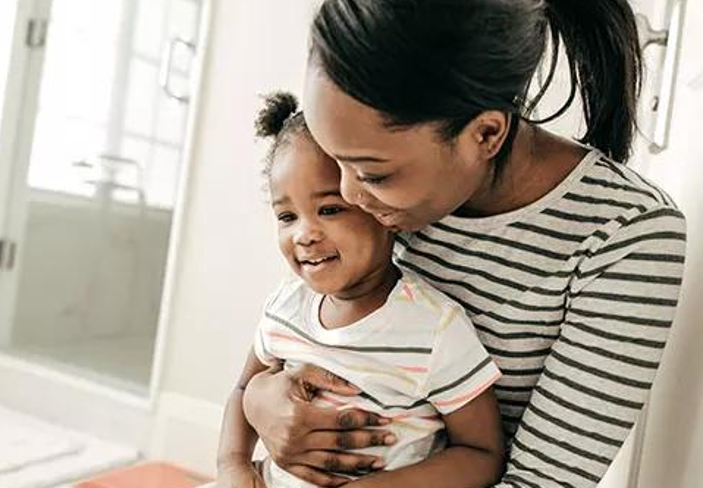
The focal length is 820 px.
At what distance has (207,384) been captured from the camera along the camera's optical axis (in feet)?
7.18

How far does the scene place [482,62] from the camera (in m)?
0.69

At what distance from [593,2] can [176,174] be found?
2653mm

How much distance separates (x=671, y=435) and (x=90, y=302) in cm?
276

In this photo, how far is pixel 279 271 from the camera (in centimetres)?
211

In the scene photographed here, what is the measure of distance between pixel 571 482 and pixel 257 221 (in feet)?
4.87

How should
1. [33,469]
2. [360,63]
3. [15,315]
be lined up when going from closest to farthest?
[360,63], [33,469], [15,315]

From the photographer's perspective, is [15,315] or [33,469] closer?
[33,469]

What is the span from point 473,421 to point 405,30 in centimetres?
38

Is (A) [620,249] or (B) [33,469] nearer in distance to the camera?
(A) [620,249]

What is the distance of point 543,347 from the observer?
32.8 inches

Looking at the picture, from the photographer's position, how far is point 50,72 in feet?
9.27

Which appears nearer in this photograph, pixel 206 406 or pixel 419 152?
pixel 419 152

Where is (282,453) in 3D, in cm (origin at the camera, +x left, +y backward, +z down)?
(7, -83, 21)

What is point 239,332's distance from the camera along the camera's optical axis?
2152mm

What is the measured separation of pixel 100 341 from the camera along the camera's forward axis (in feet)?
10.5

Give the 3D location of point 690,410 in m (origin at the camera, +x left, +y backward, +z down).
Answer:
(-0.33, -0.79, 0.16)

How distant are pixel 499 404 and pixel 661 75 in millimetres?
508

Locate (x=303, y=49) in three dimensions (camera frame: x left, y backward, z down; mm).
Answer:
(123, -2110, -494)

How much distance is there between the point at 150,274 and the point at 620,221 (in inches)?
117

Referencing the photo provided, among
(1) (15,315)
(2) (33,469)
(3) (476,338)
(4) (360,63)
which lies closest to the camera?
(4) (360,63)

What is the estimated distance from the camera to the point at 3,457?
2091 millimetres

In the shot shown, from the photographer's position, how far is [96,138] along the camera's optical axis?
3126mm
